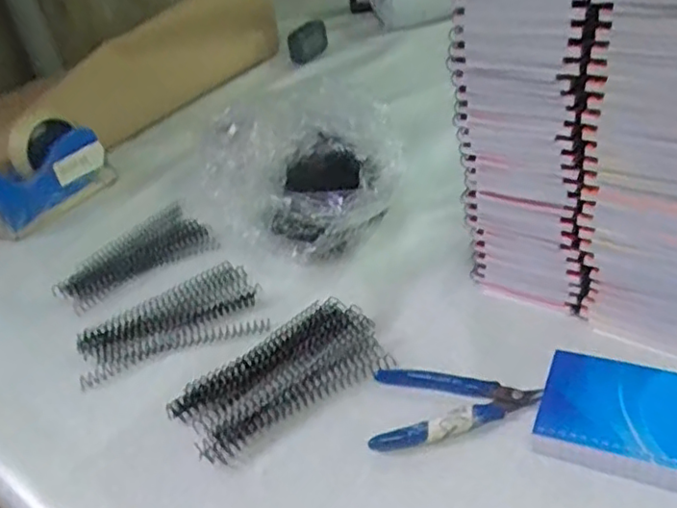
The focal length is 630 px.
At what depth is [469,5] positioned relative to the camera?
427 millimetres

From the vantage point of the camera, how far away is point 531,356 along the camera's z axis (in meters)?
0.512

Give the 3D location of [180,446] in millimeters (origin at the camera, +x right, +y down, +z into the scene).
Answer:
(-114, 138, 455)

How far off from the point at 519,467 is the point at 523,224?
7.44 inches

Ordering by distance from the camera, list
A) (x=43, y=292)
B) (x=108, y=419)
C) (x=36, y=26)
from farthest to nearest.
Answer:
(x=36, y=26)
(x=43, y=292)
(x=108, y=419)

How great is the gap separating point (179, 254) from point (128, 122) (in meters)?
0.379

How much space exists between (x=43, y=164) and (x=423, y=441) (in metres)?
0.592

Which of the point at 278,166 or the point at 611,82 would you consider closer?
the point at 611,82

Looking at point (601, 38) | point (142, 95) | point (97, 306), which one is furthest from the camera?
point (142, 95)

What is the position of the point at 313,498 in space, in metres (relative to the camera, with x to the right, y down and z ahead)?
(-0.016, 0.158, 0.410)

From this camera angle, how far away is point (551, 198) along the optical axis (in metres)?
0.471

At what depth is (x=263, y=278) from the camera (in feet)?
1.978

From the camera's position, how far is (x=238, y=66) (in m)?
1.178

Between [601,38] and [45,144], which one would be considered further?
[45,144]

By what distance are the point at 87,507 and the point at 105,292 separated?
24.9 centimetres

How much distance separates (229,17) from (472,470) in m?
0.949

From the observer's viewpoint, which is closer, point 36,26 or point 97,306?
point 97,306

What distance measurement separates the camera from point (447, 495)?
40.1 cm

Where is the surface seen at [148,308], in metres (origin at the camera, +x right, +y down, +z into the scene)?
(-0.176, 0.050, 0.587)

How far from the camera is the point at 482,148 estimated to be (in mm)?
489

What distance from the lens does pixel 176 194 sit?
0.805 metres

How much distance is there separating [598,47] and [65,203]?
626 millimetres

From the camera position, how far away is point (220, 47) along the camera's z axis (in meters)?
1.130
